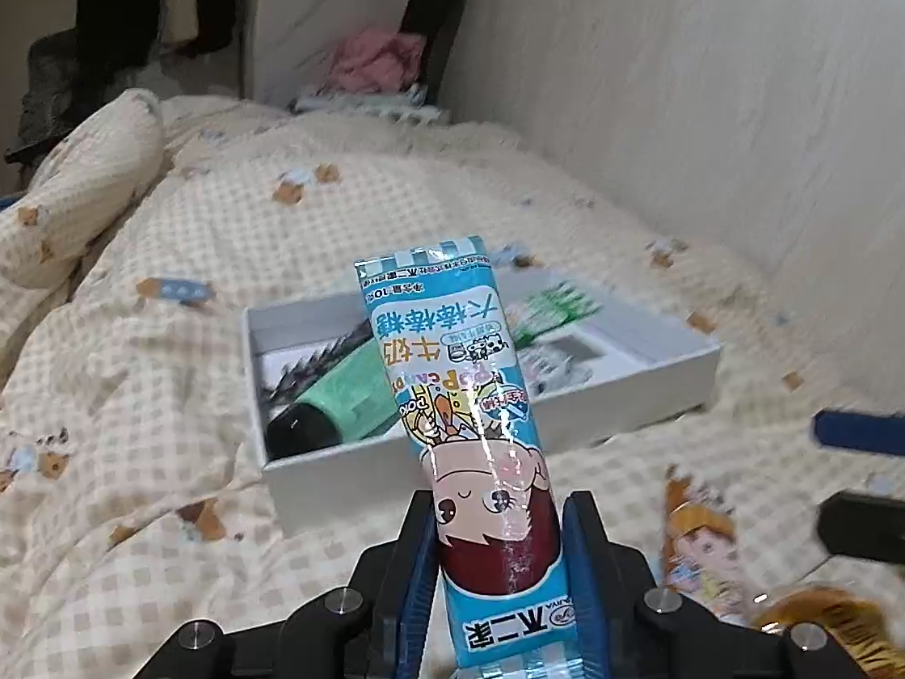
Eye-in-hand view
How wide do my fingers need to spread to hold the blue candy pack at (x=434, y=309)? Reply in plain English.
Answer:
Close to 2.9 cm.
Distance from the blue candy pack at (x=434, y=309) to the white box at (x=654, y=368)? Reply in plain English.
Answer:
Somewhere around 16.0 cm.
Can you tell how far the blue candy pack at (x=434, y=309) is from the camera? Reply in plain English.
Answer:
13.6 cm or so.
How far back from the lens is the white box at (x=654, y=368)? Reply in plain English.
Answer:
I'd estimate 25.9 cm.
